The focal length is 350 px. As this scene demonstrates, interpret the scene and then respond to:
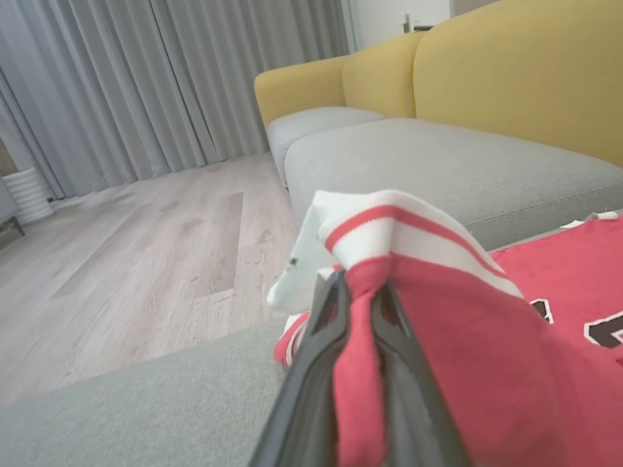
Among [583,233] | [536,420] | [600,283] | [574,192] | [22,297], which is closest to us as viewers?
[536,420]

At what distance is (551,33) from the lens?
70.0 centimetres

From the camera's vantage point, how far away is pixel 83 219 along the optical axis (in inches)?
97.61

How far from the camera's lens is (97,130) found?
3258mm

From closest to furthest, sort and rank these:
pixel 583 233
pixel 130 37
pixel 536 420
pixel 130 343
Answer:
pixel 536 420, pixel 583 233, pixel 130 343, pixel 130 37

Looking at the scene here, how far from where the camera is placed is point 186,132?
132.43 inches

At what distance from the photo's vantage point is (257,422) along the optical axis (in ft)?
0.67

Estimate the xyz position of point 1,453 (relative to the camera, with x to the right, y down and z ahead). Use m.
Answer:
(-0.219, 0.156, 0.250)

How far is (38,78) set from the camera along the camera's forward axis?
3.06 meters

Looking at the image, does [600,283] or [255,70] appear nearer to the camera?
[600,283]

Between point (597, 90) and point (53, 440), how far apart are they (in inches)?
36.35

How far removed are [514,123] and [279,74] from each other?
2.06 meters

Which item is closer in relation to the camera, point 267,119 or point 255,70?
point 267,119

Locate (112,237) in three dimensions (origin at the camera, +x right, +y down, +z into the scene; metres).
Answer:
(-1.041, 0.024, 1.949)

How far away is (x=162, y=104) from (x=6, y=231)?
60.34 inches

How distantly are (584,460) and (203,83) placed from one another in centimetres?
359.5

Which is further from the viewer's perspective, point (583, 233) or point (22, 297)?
point (22, 297)

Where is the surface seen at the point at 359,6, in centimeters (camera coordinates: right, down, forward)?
(37.9, -178.1, 274.1)

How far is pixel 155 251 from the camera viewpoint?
5.335ft

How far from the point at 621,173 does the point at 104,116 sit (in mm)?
3674

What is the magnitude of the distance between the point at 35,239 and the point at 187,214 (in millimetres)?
1004

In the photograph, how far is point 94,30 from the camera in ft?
9.89

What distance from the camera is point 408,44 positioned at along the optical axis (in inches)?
57.67
